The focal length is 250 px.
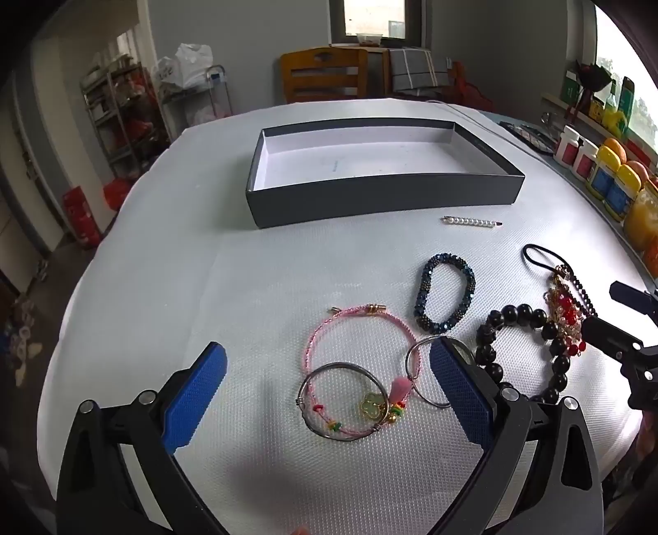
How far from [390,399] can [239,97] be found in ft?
4.55

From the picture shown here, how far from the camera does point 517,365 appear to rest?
0.419 feet

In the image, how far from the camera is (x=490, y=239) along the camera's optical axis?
0.661ft

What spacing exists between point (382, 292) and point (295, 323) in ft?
0.20

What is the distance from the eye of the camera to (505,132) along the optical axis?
0.41 metres

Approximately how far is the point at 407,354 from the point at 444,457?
0.07m

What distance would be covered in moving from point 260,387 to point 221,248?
0.424 feet

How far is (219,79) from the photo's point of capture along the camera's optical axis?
832 mm

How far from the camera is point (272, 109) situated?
50.9cm

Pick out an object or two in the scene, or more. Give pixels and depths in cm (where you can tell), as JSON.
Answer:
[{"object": "pale green flower charm", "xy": [373, 407], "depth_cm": 12.3}, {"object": "dark blue beaded bracelet", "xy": [446, 292]}, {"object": "open dark grey box", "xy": [383, 202], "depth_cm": 21.8}, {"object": "white textured table mat", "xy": [165, 288], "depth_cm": 18.6}, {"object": "pink cord bracelet", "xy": [358, 329]}, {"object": "wooden chair", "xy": [323, 76], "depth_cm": 94.1}]

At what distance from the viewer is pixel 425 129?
1.036 ft

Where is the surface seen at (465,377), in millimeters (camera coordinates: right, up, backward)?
(48, -37, -74)

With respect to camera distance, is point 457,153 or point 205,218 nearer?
point 205,218

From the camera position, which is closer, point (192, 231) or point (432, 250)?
point (432, 250)

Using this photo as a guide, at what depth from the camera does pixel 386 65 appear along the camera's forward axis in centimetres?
85.8

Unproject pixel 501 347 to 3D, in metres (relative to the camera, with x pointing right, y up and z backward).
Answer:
(0.117, -0.051, -0.138)

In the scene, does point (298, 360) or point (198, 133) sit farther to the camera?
point (198, 133)

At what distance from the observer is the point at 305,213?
0.22 meters
